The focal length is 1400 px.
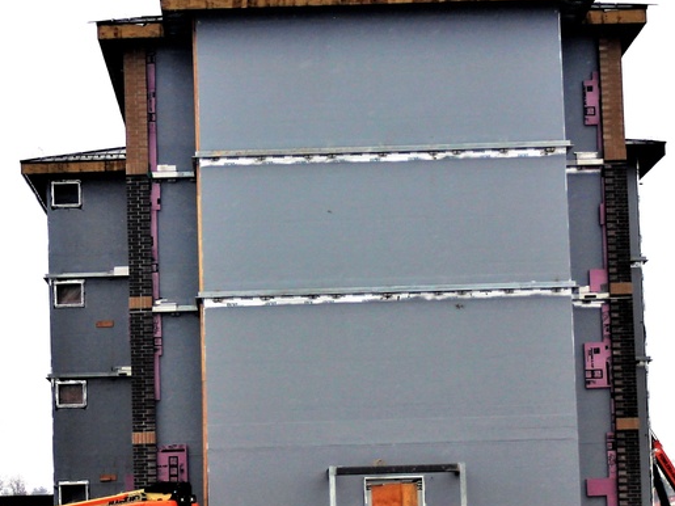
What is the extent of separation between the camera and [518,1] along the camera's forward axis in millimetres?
36460

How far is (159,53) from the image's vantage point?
38399mm

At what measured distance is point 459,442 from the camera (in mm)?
35148

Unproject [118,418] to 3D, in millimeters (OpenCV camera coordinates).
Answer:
(-7062, 5348, 44801)

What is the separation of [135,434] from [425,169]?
10.8m

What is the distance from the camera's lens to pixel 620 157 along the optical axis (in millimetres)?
38838

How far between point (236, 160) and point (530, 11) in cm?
857

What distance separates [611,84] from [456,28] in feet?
17.5

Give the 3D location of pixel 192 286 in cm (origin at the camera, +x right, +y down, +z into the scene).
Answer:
(-399, 92, 3828)

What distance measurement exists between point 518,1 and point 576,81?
3.79 m

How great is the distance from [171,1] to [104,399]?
14.8 metres

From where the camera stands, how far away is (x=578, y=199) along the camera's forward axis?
38.9m

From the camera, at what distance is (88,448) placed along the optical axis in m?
44.7

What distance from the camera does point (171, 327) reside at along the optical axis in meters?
38.3

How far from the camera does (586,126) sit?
39.1m

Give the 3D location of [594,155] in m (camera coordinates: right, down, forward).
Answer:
(7.03, -2.67, 38.84)

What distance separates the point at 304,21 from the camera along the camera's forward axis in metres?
36.3

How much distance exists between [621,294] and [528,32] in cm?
751
